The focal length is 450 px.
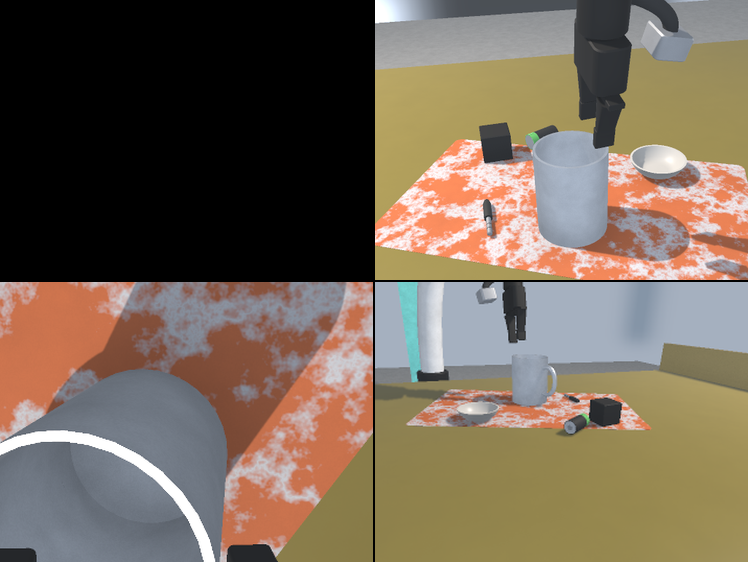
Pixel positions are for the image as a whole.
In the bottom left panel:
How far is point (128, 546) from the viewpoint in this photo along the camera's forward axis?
21.4cm

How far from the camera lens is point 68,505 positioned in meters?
0.21

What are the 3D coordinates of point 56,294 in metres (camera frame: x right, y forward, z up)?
(-0.064, 0.213, 0.064)

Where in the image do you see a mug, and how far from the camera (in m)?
[102,510], 0.234 m

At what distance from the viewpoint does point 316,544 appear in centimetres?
23.3

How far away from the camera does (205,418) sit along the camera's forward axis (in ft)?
0.63

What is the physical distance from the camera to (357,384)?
0.21 meters

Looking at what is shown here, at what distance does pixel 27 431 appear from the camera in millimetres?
124

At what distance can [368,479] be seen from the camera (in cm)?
22.2

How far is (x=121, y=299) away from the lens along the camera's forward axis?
21.0 centimetres
